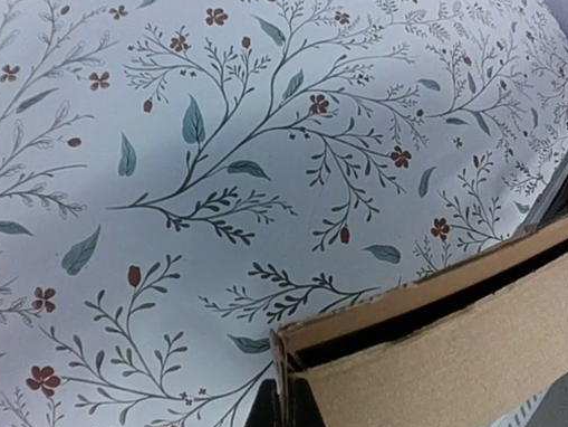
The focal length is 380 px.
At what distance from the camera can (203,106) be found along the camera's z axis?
0.745 ft

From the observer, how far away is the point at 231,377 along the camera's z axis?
20.7 cm

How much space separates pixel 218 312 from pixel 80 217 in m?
0.095

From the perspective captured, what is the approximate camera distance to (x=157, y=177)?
0.692 feet

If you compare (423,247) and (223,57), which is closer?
(223,57)

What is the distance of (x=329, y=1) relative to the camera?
0.909ft

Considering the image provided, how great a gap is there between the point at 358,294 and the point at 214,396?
0.111m

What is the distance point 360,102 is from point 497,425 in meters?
0.304

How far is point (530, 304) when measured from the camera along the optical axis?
4.66 inches

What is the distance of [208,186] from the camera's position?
22.1cm

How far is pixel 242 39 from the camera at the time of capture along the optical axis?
244 millimetres

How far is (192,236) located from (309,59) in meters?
0.151

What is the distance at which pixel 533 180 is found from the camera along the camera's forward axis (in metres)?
0.335

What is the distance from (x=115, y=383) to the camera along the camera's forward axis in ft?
0.603

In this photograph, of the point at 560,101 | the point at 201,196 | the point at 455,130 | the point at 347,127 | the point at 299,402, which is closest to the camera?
the point at 299,402

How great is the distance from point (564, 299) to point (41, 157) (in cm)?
26.8

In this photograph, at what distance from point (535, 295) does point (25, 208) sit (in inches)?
9.81

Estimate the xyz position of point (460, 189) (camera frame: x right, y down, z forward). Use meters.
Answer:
(0.145, -0.019, 0.291)

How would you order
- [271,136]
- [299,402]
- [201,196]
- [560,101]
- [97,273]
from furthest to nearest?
[560,101], [271,136], [201,196], [97,273], [299,402]

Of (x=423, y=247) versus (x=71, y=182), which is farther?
(x=423, y=247)

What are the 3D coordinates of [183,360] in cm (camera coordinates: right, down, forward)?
(-5.6, 8.3, 19.9)

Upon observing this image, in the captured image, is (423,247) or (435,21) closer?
(423,247)

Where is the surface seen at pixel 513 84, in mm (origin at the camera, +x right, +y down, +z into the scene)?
(255, -141, 353)
